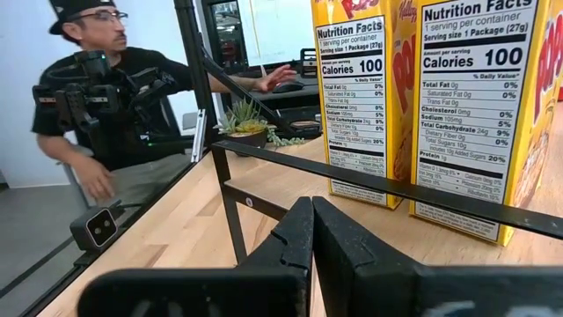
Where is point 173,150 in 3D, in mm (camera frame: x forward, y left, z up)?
(859, 341, 28)

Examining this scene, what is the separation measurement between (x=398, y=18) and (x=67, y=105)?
769 mm

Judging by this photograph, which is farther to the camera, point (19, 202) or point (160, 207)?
point (19, 202)

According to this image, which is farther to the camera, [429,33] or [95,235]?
[95,235]

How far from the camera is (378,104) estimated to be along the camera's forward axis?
0.141 m

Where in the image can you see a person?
[157, 69]

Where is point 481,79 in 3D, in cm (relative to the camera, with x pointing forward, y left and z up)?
(10.9, -7.5, 3.1)

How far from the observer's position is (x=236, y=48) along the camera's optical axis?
3.610 m

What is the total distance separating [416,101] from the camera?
129 millimetres

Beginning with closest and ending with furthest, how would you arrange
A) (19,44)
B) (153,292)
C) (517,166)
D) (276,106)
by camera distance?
1. (153,292)
2. (517,166)
3. (276,106)
4. (19,44)

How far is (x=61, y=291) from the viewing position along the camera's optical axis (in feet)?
1.139

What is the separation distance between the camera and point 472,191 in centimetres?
12.6

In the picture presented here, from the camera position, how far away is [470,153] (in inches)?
4.79

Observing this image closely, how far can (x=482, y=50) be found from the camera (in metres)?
0.105

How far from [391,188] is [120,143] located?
0.884 m

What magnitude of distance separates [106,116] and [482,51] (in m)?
0.837

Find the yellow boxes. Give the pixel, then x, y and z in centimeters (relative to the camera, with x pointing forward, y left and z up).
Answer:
[479, 105], at (11.3, -7.7, 2.1)

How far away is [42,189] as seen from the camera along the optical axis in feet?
8.506

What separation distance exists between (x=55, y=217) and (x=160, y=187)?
2054 millimetres
